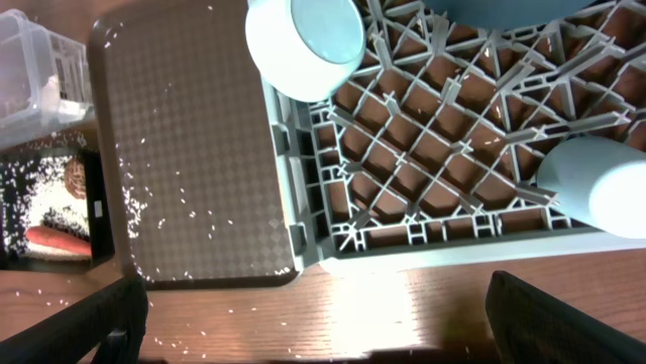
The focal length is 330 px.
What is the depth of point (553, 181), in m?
0.278
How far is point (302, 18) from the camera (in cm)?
27.8
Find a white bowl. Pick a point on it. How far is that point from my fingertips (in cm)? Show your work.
Where the fingertips would meet: at (319, 300), depth ≈ 9.5 cm
White bowl: at (306, 33), depth ≈ 27.9 cm
Forward = object depth - fingertip depth = 27.9 - 9.5 = 18.4 cm
Right of the fingertips ≈ -1.1 cm
Down from the fingertips ≈ -15.9 cm
Straight-line distance = √(forward² + right² + down²) = √(18.4² + (-1.1)² + (-15.9)²) = 24.3 cm
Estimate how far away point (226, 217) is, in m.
0.437
